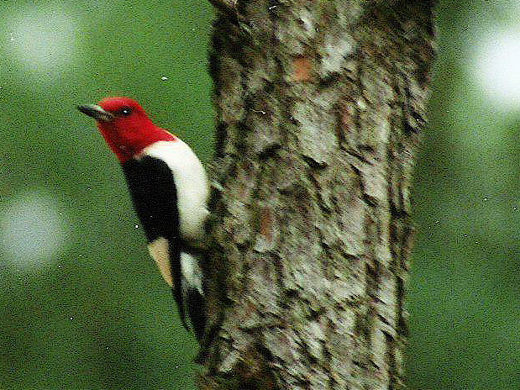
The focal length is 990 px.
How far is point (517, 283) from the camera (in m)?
0.952
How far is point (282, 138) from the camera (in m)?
0.707
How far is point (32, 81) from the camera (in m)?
0.924
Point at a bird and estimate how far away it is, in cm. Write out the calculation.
Location: (161, 197)
Opposite edges: (124, 97), (203, 334)
Span in pixels = sqrt((203 - 124)^2 + (334 - 97)^2) = 250 px
True span: about 20.5 cm
Depth = focal length * true span / span in pixels = 990 * 20.5 / 250 = 81.2 cm
